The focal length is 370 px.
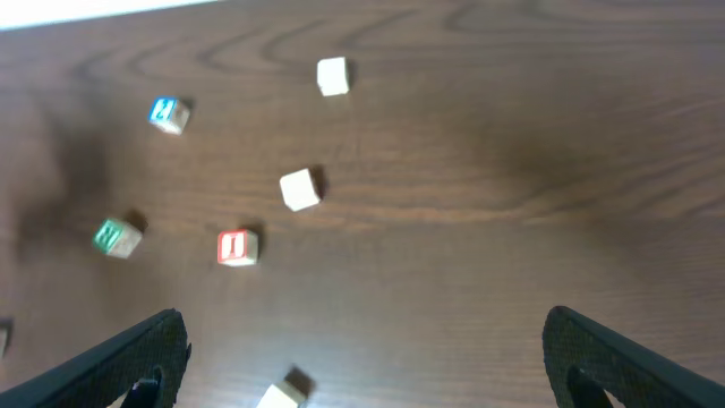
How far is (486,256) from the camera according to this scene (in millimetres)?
364

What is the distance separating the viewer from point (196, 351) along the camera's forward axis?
38.0 centimetres

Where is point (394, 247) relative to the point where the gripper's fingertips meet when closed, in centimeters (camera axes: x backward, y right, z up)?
(-28.6, 3.7, -1.2)

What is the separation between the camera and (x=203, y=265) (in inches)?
16.04

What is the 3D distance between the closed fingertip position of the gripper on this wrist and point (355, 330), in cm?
28.2

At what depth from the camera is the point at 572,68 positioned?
41.2cm

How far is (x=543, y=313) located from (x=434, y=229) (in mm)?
127

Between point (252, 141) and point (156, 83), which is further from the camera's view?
point (156, 83)

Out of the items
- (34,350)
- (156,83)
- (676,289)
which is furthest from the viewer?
(156,83)

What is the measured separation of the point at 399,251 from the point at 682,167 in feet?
0.959

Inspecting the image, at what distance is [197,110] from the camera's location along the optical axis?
0.476m

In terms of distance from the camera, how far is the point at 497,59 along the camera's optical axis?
430 mm

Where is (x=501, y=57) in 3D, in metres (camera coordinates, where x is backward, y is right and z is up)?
(-0.430, 0.167, 0.171)

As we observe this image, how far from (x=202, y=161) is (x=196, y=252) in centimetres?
11.3

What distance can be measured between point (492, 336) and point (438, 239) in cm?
10.2

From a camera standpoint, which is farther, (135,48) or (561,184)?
(135,48)

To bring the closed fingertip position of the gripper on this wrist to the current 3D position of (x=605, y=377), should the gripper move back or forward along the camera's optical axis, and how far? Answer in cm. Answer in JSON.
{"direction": "back", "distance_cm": 2.7}

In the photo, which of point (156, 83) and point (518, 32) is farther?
point (156, 83)

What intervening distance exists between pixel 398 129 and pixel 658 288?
0.294 meters

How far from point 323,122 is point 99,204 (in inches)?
11.74

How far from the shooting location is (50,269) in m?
0.436

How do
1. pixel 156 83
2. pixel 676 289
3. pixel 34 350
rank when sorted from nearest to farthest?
pixel 676 289 → pixel 34 350 → pixel 156 83

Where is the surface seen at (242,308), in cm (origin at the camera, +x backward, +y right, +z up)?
(-38.6, -12.2, -11.2)

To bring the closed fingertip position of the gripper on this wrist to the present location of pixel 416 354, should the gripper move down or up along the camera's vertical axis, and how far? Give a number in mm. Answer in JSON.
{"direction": "down", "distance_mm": 109}

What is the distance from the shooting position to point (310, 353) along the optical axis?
1.187 ft

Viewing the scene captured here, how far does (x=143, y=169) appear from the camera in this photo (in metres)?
0.460

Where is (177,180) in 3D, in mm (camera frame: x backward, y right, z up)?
(-447, -222, 26)
